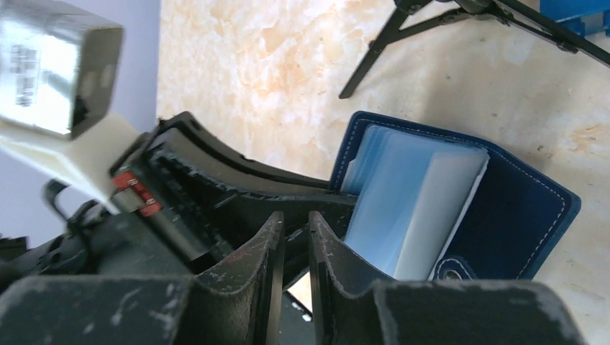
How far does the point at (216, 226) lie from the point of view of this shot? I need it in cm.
About 14.1cm
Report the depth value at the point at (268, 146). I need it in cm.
About 32.7cm
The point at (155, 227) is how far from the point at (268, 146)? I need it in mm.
About 208mm
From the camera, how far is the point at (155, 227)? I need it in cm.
About 12.7cm
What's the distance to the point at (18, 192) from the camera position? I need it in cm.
About 51.8cm
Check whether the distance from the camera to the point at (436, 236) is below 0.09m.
No
